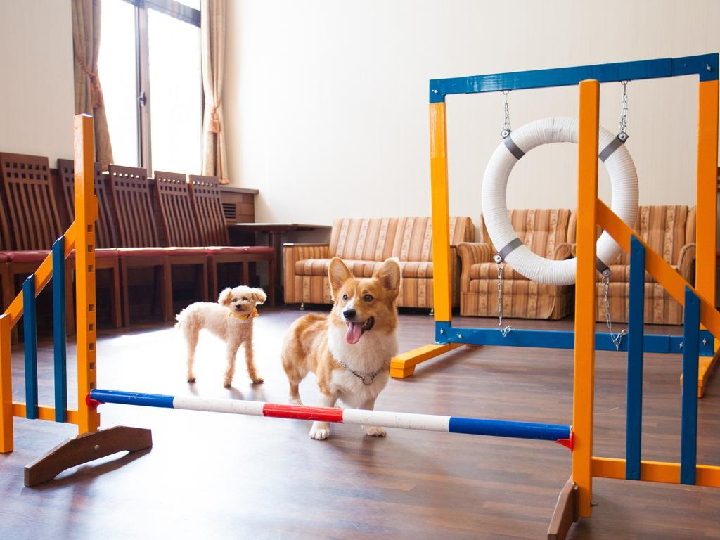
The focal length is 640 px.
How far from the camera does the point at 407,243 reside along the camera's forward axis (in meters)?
6.43

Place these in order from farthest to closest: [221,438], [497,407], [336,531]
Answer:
[497,407]
[221,438]
[336,531]

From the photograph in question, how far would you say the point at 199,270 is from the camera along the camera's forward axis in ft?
19.8

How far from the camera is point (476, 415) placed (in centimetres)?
260

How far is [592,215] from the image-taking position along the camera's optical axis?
156 centimetres

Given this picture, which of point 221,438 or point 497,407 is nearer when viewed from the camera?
point 221,438

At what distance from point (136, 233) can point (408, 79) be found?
3.23 m

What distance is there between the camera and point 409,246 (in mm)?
6406

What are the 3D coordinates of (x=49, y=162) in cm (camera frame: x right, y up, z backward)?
(-264, 91, -548)

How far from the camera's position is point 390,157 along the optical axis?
23.0ft

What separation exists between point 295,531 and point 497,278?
4.26 metres

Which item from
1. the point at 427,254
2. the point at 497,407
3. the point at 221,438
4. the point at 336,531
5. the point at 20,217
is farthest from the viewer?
the point at 427,254

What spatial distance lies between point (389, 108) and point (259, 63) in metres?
1.79

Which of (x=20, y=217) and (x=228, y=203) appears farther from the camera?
(x=228, y=203)

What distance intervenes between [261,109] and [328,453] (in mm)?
6136

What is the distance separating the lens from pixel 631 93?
5.98m

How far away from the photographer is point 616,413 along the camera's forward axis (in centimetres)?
260

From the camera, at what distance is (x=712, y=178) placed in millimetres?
3127

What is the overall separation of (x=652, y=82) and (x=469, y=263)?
2.40 metres

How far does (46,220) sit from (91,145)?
3.63m

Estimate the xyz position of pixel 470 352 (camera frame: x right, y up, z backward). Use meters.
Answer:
(0.71, -0.53, -4.14)

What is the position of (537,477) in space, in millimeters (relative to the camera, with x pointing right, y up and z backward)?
(520, -608, -1882)
